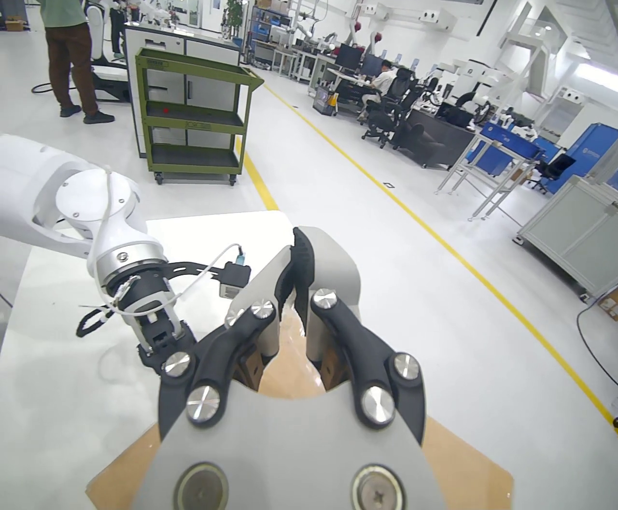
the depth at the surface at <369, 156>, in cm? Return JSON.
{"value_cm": 290.7}
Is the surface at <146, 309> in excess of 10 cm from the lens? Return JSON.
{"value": true}
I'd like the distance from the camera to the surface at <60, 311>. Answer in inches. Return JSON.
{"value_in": 14.4}
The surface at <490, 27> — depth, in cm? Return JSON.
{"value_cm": 423.4}
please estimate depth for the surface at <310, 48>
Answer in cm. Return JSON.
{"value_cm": 471.4}
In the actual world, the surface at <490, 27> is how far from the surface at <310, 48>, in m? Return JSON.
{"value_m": 3.848}
